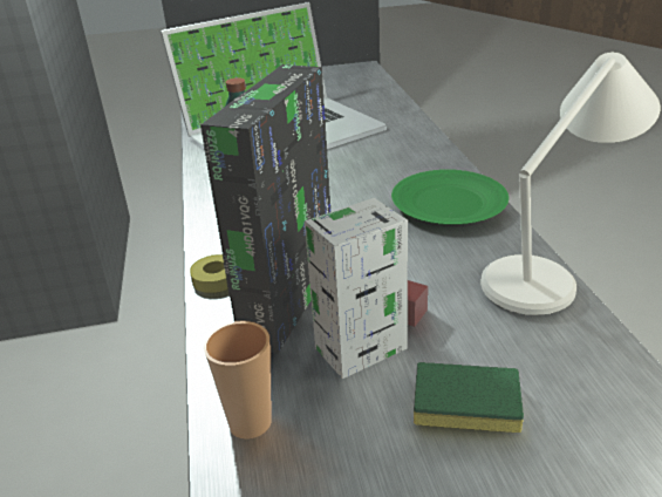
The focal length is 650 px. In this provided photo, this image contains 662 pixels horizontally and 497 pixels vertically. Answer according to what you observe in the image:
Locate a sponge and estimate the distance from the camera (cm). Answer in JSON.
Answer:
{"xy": [468, 397], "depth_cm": 68.2}

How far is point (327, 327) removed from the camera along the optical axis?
29.23 inches

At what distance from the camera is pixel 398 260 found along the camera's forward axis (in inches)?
28.08

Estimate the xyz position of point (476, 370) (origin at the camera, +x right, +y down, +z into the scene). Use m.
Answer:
(0.160, 0.134, 0.715)

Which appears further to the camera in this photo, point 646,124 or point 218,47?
point 218,47

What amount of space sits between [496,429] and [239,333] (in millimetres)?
282

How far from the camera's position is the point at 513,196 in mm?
2405

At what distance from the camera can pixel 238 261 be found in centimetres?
73.6

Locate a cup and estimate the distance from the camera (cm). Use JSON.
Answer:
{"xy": [244, 378], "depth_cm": 63.2}

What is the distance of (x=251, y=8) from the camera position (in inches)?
65.63

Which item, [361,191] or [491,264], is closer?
[491,264]

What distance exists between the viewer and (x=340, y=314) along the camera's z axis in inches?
27.67

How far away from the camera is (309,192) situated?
822 millimetres

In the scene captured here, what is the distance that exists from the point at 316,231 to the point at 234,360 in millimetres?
160

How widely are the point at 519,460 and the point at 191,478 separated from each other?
32.3 centimetres

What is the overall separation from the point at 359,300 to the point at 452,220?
1.178 feet

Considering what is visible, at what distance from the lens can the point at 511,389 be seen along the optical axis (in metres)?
0.688

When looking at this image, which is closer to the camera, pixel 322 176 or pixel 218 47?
pixel 322 176

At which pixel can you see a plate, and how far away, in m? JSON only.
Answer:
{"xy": [450, 196], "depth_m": 1.102}

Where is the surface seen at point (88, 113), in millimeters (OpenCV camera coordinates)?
(-712, -398, 1930)

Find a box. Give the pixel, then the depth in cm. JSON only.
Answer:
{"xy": [359, 284], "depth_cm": 69.7}
